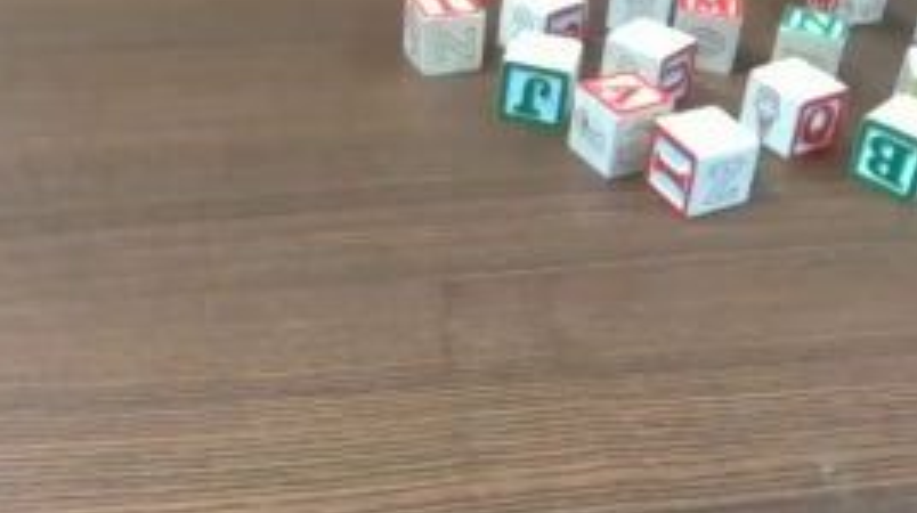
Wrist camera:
i need the depth for the outlined-A cube near (699, 145)
Round it. Spell it out. -> seventeen inches
For a 3 inches opening, is the outlined-A cube near (699, 145) narrow enough? Reply YES or NO. -> YES
